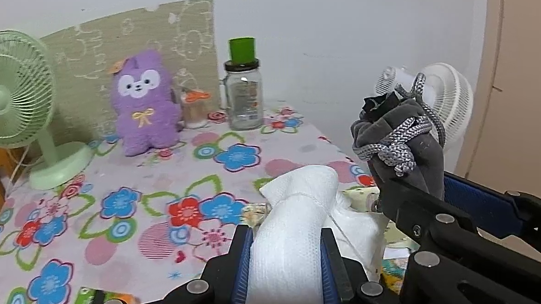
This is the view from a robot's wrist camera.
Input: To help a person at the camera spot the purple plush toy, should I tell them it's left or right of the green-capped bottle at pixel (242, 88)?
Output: Left.
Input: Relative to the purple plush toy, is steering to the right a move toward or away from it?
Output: Away from.
